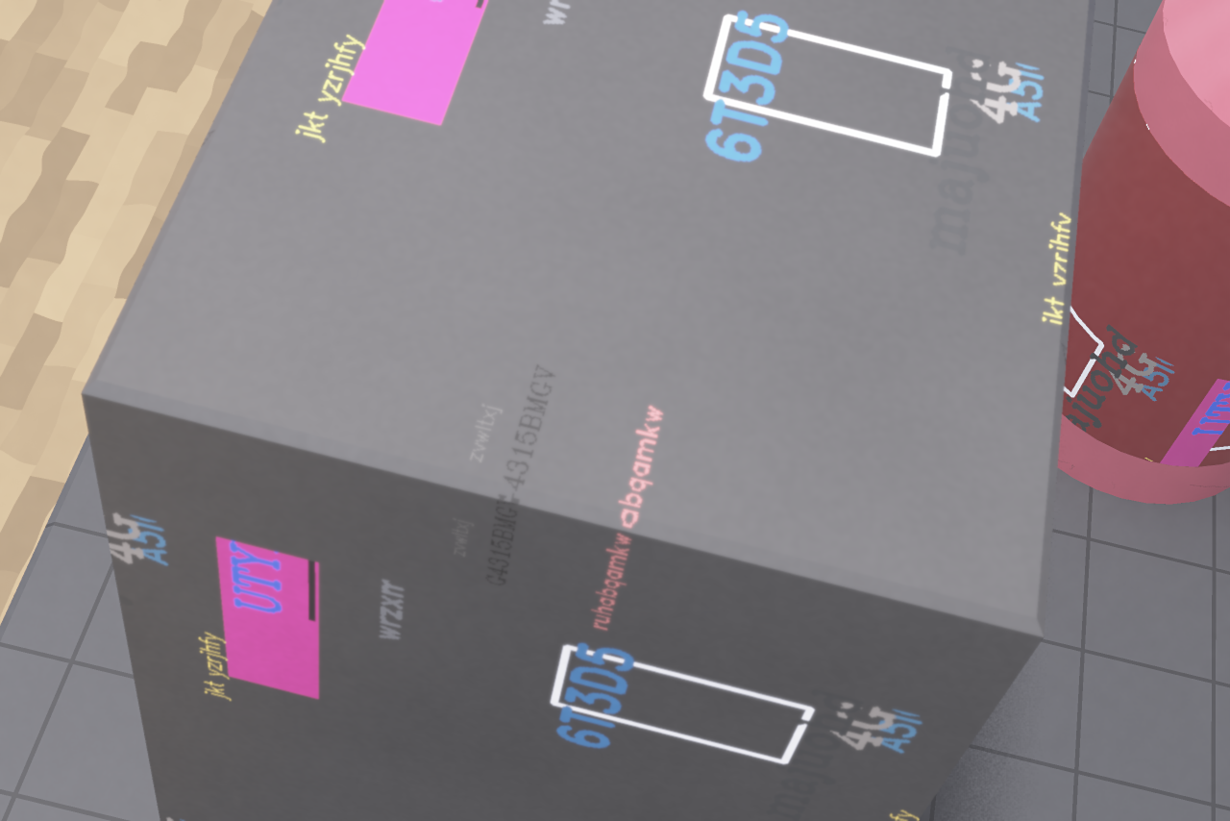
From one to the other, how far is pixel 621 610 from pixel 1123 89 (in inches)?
9.88

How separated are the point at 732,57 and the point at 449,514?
46 mm

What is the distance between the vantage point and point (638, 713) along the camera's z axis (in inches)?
5.46

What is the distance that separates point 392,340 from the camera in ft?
0.407

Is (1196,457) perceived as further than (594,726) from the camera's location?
Yes

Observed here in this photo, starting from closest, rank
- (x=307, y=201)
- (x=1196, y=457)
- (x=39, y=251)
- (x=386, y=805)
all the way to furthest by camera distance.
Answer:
(x=307, y=201) < (x=386, y=805) < (x=1196, y=457) < (x=39, y=251)

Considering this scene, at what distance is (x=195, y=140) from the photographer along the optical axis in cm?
134.2

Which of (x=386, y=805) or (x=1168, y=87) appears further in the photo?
(x=1168, y=87)

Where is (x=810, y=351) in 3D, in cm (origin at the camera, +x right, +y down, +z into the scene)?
(1.4, -0.4, 12.8)

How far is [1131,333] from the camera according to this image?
35.9 cm

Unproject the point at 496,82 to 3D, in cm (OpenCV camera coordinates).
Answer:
(-0.9, -2.5, 13.9)

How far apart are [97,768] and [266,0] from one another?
3.890 ft

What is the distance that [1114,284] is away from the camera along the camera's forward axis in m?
0.356

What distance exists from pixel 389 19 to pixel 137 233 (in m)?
1.192

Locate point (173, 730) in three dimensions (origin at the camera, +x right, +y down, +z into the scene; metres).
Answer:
(-0.039, 0.028, 0.160)

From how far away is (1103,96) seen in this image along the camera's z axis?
18.38 inches

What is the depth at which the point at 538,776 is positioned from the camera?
0.152m

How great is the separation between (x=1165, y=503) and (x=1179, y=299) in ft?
0.214

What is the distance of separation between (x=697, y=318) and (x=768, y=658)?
0.080 feet

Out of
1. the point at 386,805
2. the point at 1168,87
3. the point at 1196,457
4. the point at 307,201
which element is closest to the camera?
the point at 307,201

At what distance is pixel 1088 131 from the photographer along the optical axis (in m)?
0.459

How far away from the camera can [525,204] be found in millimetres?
133

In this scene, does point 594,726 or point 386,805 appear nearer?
point 594,726
